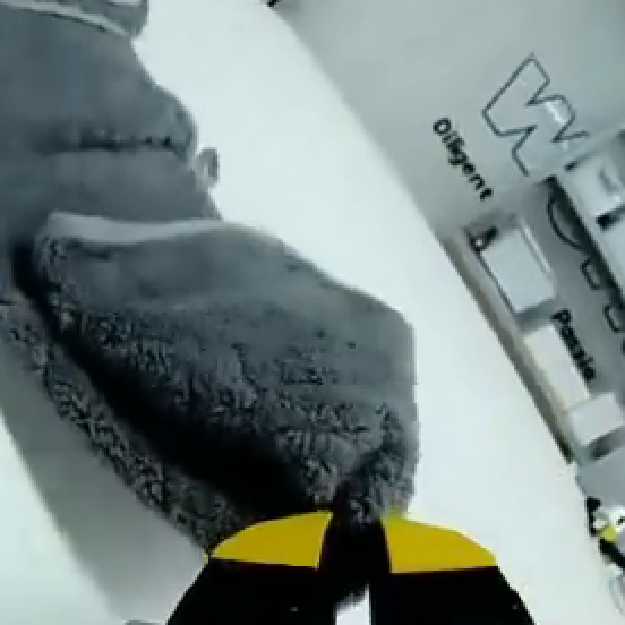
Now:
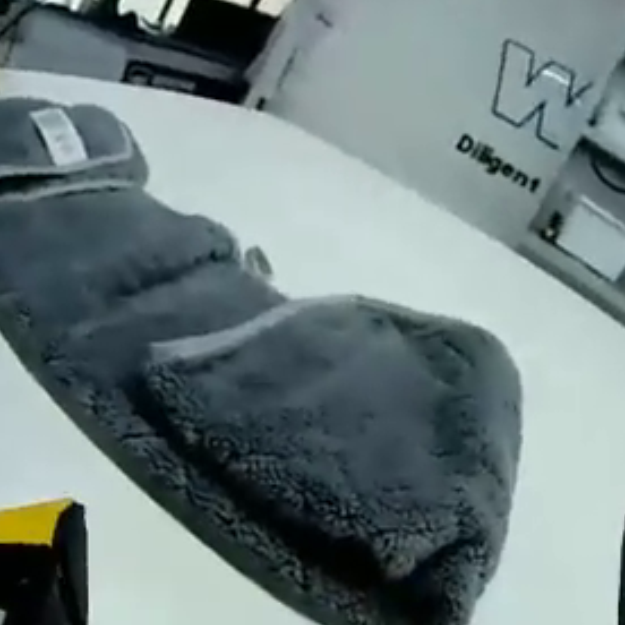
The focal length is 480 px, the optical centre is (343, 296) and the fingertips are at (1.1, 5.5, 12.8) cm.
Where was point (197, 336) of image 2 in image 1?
[110, 220]
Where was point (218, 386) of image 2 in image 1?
[110, 276]
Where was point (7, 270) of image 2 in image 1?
out of view
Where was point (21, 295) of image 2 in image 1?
out of view
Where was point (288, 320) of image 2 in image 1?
[208, 235]
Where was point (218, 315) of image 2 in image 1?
[142, 206]
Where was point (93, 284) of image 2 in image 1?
[30, 125]
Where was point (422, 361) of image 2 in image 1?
[327, 318]
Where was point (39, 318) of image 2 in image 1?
out of view
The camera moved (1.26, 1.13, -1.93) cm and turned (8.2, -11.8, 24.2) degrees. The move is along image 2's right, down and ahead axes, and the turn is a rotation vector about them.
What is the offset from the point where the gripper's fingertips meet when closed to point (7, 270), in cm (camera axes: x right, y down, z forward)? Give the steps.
Same point in image 1: out of view, so can't triangulate
Estimated depth ≈ 19.4 cm
Right of the camera ≈ -16.6 cm
Down from the camera ≈ -1.3 cm
From the fingertips = (right, down, depth) − fingertips = (-16.6, -1.3, 19.4) − (1.1, 5.5, 12.8) = (-17.7, -6.8, 6.6) cm
Between the fingers? no
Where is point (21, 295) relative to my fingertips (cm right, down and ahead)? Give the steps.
Same point in image 1: out of view, so can't triangulate
Estimated depth ≈ 18.5 cm
Right of the camera ≈ -14.9 cm
Down from the camera ≈ -0.1 cm
From the fingertips = (right, down, depth) − fingertips = (-14.9, -0.1, 18.5) − (1.1, 5.5, 12.8) = (-16.0, -5.6, 5.7) cm
Between the fingers? no
